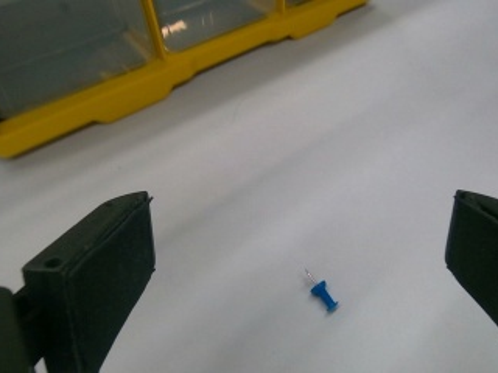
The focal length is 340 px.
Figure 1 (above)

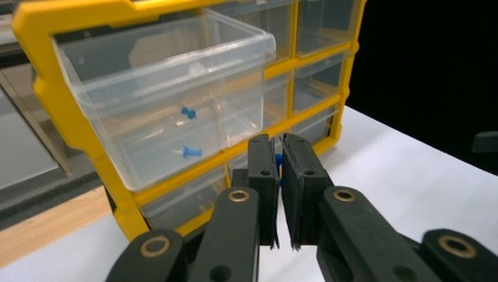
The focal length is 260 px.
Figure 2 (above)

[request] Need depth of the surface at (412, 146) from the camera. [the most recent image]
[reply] Looks like 50.3 cm.
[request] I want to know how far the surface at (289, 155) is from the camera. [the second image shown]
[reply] It's roughly 9.3 cm from the lens.
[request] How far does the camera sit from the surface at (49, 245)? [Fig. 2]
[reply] 37.6 cm.
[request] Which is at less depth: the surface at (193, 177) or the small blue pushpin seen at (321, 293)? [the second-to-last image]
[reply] That would be the small blue pushpin seen at (321, 293).
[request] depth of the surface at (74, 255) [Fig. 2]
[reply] Approximately 36.1 cm.
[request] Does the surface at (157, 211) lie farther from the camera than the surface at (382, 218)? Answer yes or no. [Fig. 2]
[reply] yes
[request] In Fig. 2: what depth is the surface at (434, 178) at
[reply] Close to 43.8 cm.
